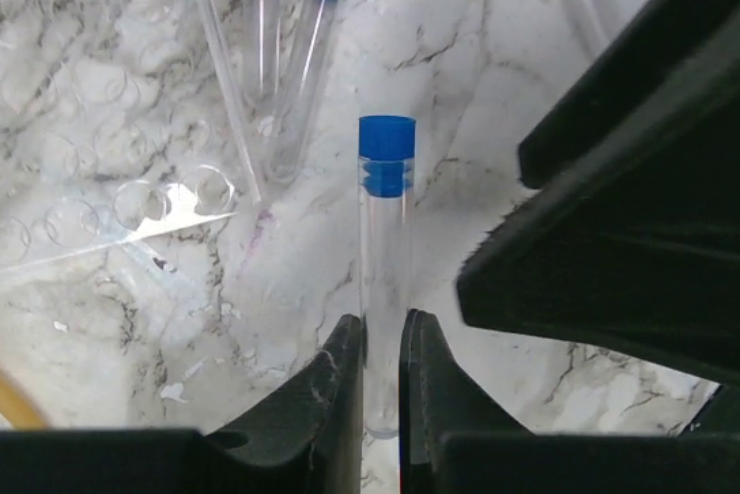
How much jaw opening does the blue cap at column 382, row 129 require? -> 1.1 centimeters
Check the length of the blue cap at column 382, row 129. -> 1.7 centimeters
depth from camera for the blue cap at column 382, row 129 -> 12.6 centimeters
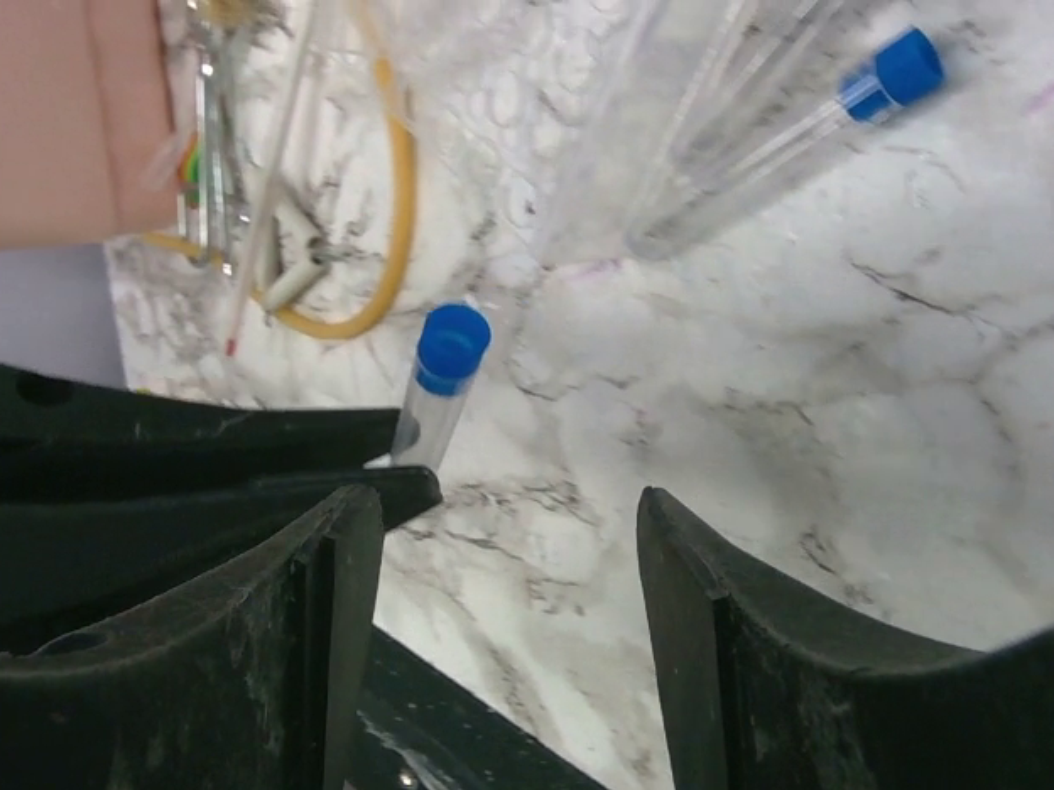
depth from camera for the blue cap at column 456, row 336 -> 13.9 centimeters
